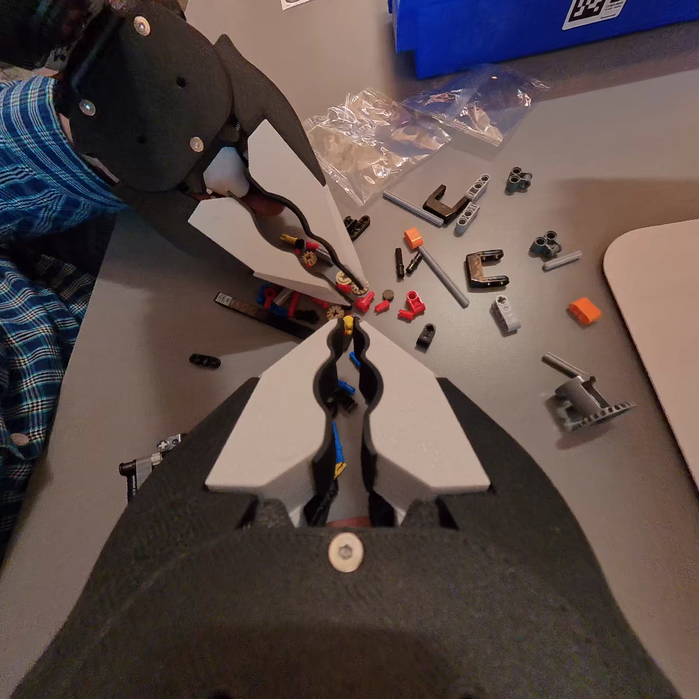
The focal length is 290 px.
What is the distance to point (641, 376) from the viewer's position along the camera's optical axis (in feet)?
0.54

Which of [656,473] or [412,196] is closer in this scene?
[656,473]

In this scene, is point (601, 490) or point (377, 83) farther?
point (377, 83)

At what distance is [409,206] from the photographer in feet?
0.73

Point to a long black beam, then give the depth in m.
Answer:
(261,312), 0.213 m

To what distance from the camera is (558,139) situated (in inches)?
8.83

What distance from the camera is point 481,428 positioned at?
7.7 centimetres

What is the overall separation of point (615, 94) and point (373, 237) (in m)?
0.22

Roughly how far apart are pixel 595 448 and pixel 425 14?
0.33 metres

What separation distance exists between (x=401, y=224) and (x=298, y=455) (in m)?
0.20

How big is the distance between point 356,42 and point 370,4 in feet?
0.21

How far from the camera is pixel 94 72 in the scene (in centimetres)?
12.2

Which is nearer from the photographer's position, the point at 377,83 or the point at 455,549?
the point at 455,549

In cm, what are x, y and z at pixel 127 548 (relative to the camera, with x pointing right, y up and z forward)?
(-4.0, -3.6, 5.3)

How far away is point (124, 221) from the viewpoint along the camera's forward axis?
0.912 feet

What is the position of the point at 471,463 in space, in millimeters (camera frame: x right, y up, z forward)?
(29, -27, 68)

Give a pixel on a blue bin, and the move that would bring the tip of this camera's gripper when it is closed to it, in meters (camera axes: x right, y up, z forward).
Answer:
[529,30], offset (0.146, 0.244, 0.085)

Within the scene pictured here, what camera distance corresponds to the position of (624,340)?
0.17 m

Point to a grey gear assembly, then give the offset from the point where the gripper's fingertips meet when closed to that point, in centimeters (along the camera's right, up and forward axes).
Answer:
[582,401], offset (11.7, -4.1, -0.4)

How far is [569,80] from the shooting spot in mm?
241

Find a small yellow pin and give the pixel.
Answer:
(348,324)

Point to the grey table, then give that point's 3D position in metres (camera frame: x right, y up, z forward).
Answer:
(583, 484), at (0.122, -0.070, 0.153)
